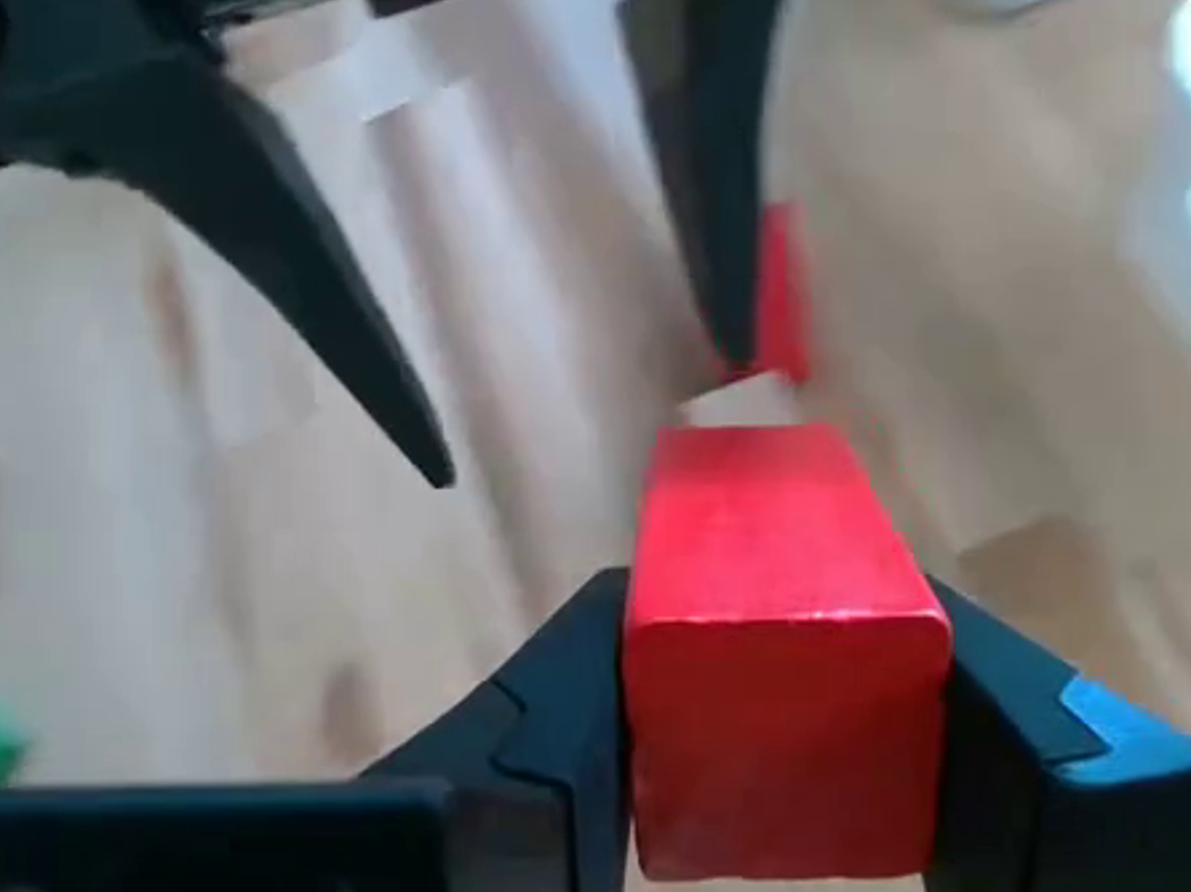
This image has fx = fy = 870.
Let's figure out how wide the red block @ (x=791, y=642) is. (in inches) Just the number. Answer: 1.2
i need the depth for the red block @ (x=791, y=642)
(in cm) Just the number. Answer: 7.7
